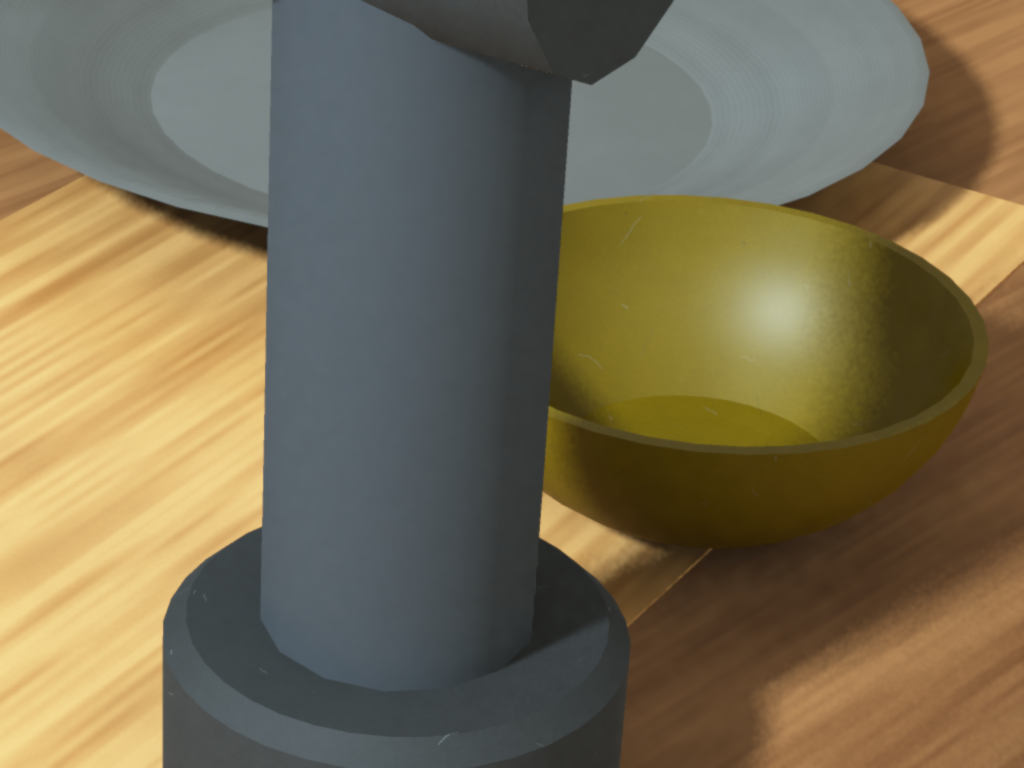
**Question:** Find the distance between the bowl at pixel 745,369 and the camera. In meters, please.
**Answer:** Approximately 0.658 m

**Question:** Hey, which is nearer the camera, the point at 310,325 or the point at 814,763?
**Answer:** The point at 310,325

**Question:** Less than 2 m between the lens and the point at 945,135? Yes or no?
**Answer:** Yes

